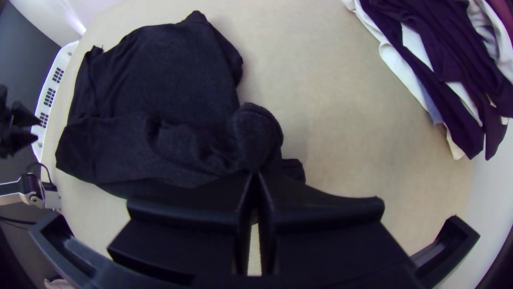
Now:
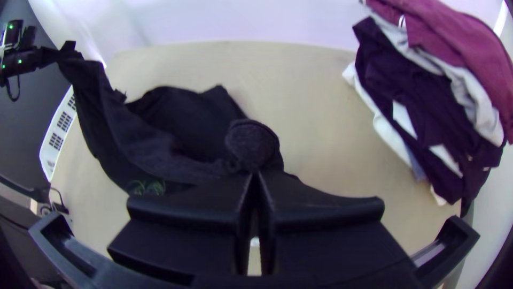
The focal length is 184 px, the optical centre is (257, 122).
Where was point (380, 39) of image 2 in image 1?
out of view
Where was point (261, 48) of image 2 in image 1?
out of view
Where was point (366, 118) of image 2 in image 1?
[371, 47]
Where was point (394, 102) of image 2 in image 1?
[403, 26]
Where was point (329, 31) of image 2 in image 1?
out of view
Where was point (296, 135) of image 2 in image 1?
[289, 58]
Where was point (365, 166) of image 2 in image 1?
[374, 98]
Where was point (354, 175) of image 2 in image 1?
[362, 107]
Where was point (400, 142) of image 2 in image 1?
[411, 74]
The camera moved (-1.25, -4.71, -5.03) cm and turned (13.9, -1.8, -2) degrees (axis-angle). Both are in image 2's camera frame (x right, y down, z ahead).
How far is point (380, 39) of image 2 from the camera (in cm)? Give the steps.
Same point in image 1: out of view, so can't triangulate
Depth by eye ~ 19.5 cm
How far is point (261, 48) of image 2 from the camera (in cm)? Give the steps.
Same point in image 1: out of view, so can't triangulate
Depth by eye ~ 42.5 cm
